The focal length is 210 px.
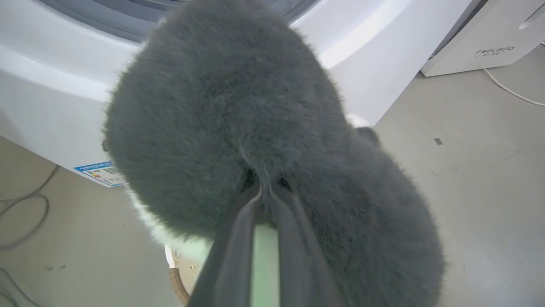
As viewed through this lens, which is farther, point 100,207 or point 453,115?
point 453,115

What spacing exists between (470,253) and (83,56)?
2.394 ft

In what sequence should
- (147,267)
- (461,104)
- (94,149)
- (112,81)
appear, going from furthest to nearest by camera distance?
(461,104), (147,267), (94,149), (112,81)

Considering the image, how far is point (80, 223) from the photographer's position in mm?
443

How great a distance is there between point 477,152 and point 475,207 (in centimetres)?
16.1

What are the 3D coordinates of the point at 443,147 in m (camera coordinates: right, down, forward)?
(0.460, -0.001, 0.538)

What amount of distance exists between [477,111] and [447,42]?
9.07 inches

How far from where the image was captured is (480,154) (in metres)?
0.53

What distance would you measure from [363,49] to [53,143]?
1.472 ft

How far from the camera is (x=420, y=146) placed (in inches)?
21.18

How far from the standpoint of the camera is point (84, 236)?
431 mm

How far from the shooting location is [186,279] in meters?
0.27

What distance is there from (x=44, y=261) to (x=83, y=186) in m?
0.17

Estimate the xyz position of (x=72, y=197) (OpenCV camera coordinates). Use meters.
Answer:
(-0.463, 0.115, 0.470)

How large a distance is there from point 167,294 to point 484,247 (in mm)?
662

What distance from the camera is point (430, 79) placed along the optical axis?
25.65 inches

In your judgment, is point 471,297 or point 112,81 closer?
point 112,81

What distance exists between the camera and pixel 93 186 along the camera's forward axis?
0.48m

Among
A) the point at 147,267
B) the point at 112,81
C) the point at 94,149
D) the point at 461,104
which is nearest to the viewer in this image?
the point at 112,81

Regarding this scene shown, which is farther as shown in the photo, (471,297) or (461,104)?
(461,104)

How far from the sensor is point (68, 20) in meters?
0.18

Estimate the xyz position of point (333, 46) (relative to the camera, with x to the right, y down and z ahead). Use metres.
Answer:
(0.082, -0.131, 0.266)

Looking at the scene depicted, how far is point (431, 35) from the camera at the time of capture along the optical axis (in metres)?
0.26
